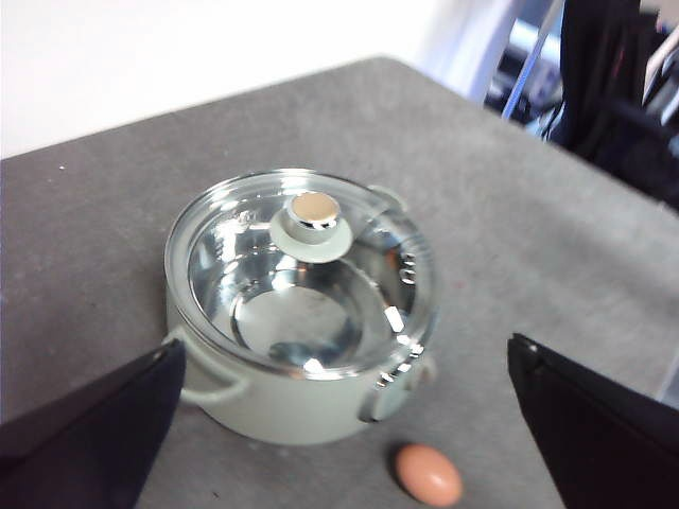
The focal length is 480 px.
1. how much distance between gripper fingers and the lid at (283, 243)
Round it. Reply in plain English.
The distance separating the lid at (283, 243) from the fingertips is 0.27 meters.
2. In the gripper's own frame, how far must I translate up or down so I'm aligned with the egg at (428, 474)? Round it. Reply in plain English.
For the arm to point straight at the egg at (428, 474), its up/down shift in the gripper's frame is 0.25 meters down.
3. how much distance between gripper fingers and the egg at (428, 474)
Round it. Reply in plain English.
The distance separating the egg at (428, 474) from the fingertips is 0.33 meters.
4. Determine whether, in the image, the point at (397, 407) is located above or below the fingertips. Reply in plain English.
In the image, the point at (397, 407) is below the fingertips.
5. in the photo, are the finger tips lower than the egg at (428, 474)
No.
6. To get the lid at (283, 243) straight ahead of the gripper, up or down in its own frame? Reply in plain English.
To aim directly at the lid at (283, 243), the end effector must shift, in its own frame, down.
